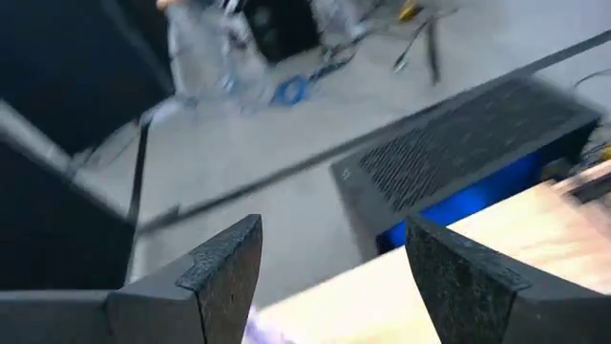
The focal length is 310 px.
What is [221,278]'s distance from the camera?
0.069 meters

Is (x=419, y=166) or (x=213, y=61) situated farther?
(x=213, y=61)

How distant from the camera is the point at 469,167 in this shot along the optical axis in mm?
694

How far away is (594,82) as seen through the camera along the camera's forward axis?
4.611 ft

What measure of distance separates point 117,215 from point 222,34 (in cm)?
183.2

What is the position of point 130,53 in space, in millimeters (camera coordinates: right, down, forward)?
(-1264, -859, 2176)

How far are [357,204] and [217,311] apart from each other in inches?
26.19

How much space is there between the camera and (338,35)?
2.312 m

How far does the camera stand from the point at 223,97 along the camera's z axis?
2.300 metres

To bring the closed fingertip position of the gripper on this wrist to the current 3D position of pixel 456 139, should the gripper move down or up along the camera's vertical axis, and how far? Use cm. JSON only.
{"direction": "up", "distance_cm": 10.4}

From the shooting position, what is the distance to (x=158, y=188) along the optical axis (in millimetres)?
1877

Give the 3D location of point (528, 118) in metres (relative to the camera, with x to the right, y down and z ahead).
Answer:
(0.526, -0.136, 0.730)

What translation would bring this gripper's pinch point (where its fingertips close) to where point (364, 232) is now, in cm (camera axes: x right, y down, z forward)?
(13.0, 12.5, 66.0)

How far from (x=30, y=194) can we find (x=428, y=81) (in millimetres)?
1927

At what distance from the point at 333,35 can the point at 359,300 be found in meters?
2.345

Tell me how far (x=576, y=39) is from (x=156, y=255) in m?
2.443

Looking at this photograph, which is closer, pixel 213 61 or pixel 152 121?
pixel 152 121

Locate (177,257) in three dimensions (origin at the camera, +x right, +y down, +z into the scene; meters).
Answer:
(-0.640, 0.404, 1.502)

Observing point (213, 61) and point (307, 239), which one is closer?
point (307, 239)

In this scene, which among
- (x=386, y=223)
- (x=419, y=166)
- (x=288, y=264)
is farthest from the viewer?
(x=288, y=264)

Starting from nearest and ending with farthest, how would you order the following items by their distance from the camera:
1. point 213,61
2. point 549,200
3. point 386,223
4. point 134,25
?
point 549,200, point 386,223, point 134,25, point 213,61

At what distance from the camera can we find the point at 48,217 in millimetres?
1202

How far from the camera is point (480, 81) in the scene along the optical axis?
5.311ft

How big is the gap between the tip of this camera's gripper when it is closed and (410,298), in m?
0.222

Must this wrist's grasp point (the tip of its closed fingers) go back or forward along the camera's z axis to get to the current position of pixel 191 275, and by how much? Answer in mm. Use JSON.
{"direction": "back", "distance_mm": 47}

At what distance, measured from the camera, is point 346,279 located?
1.044 feet

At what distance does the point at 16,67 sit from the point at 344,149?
6.912 feet
